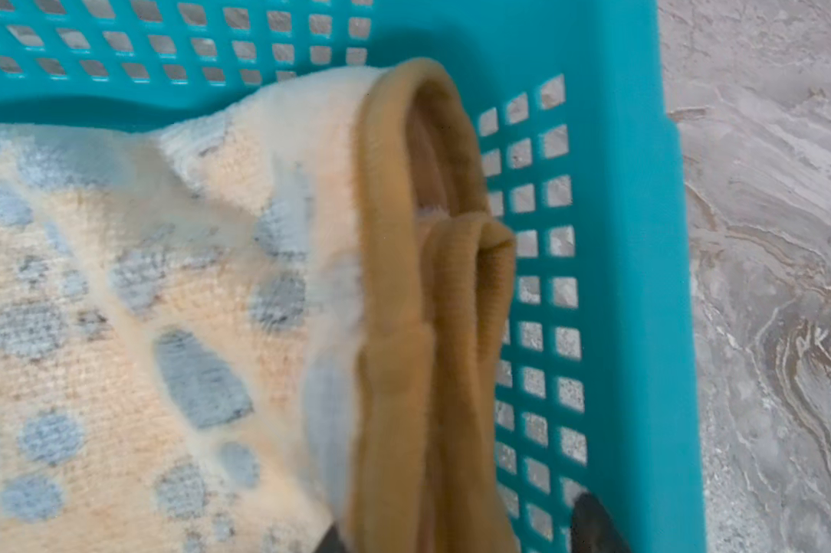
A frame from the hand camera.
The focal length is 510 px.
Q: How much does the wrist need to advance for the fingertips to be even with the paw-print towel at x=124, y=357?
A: Approx. 5.2cm.
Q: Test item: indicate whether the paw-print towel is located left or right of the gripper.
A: Left.
